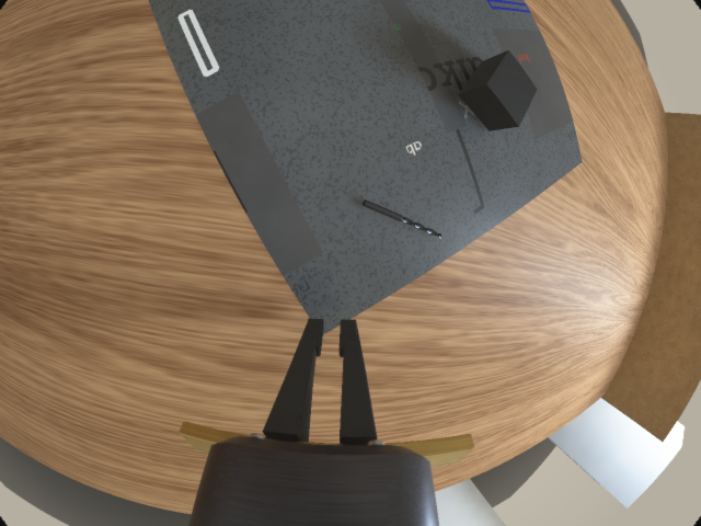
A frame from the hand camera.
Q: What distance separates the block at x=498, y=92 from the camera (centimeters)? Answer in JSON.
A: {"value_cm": 11.3}
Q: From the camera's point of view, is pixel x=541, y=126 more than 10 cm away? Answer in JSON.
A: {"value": true}
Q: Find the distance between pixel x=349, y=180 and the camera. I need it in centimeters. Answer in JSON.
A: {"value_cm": 13.1}
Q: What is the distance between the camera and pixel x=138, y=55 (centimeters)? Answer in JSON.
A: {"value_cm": 7.9}
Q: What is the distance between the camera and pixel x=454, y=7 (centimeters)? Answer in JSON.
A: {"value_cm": 11.5}
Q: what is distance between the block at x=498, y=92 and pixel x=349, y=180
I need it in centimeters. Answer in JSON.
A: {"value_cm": 10.0}
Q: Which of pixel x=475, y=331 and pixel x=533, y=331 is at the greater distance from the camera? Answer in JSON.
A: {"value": "pixel x=533, y=331"}
